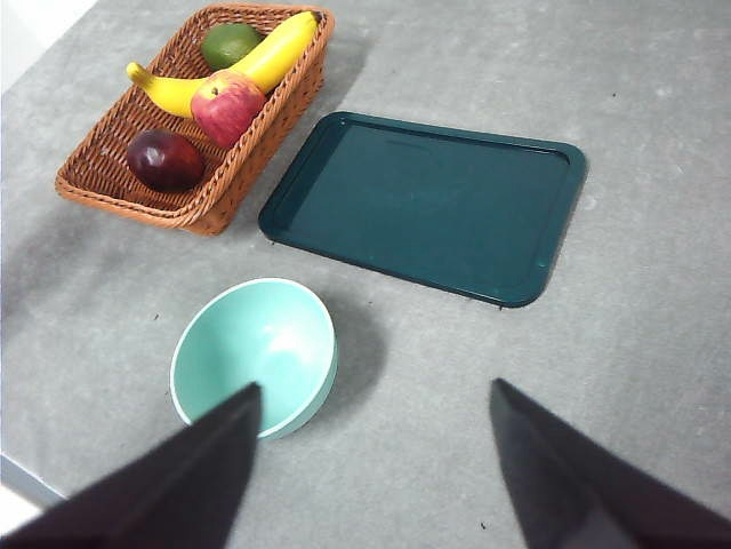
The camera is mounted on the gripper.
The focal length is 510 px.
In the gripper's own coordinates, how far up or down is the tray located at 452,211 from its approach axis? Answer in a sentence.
The gripper's vertical error to the tray located at 452,211, expressed in its own frame, is 3.8 cm down.
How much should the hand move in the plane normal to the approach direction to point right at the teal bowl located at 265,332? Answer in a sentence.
You'd move 8.8 cm to the left and 12.1 cm down.
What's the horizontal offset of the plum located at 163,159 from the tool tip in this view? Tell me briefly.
19.8 cm to the left.
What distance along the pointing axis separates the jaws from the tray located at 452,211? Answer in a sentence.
That'd be 32.8 cm.
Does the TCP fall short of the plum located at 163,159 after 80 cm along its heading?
No.
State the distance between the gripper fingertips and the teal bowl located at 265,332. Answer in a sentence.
It's 30.3 cm.
